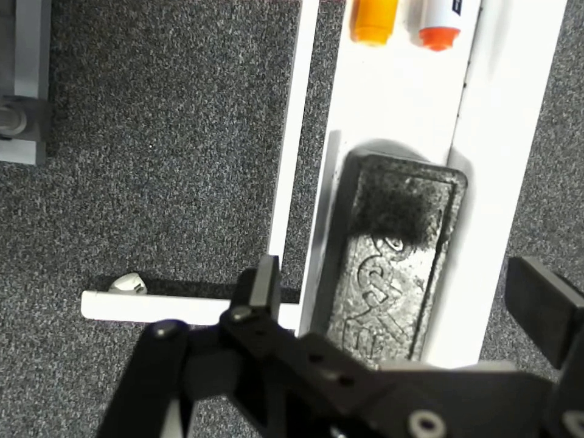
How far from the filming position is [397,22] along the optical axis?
0.599 feet

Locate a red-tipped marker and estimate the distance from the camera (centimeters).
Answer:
(441, 25), 17.5 centimeters

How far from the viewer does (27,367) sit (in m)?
0.984

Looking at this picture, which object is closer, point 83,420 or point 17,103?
point 17,103

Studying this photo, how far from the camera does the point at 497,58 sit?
0.187 metres

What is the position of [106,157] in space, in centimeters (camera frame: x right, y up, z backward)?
(-39.7, 13.2, -91.4)

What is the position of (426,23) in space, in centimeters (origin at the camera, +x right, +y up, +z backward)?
(5.8, 8.5, -17.8)

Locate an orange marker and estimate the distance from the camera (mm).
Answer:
[375,22], 175 mm

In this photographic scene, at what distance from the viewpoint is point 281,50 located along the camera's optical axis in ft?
3.020

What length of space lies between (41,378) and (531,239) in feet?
4.225

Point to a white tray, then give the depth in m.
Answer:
(400, 104), 0.194 m

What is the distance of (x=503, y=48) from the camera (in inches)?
7.31

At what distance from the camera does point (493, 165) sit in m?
0.190

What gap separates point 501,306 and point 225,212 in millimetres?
808

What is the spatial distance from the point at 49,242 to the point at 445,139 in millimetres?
951

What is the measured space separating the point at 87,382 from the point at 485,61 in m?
1.107

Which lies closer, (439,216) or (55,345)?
(439,216)

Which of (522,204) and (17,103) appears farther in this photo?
(522,204)

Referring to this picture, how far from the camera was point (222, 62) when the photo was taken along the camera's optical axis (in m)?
0.908

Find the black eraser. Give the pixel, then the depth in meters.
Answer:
(393, 259), 0.183 meters

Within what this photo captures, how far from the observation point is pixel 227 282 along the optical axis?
1.015m
